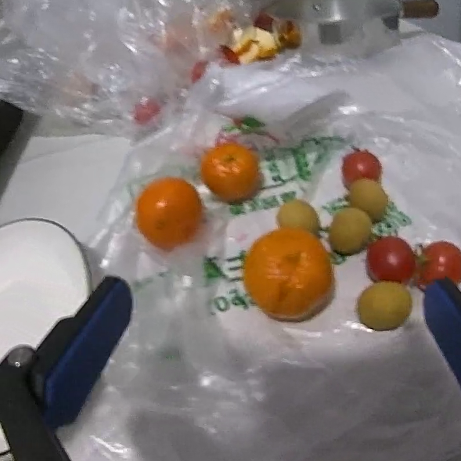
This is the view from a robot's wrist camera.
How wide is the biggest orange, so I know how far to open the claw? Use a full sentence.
The estimated width of the biggest orange is 43 millimetres.

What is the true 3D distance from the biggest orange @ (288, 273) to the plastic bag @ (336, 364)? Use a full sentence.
In the real scene, the biggest orange and the plastic bag are separated by 53 millimetres, point to point.

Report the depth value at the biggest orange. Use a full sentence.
The range from the camera to the biggest orange is 158 millimetres.

